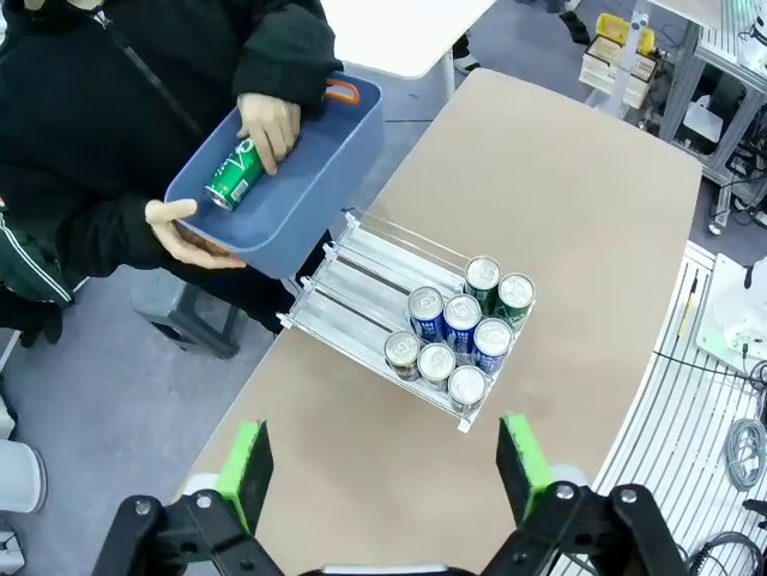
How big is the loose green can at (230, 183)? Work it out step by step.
Real size ≈ 8.8 cm
Edges: (215, 202), (257, 150)
Size in pixels = √((257 − 215)² + (202 − 150)²) = 67 px
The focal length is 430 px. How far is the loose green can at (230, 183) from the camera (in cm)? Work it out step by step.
Distance = focal length × real size ÷ size in pixels = 430 × 8.8 ÷ 67 = 56.5 cm
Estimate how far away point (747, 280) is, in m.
0.637
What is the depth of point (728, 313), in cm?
70.9
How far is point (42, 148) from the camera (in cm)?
42.9
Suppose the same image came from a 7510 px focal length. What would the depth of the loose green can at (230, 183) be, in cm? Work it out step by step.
Distance = focal length × real size ÷ size in pixels = 7510 × 8.8 ÷ 67 = 986.4 cm
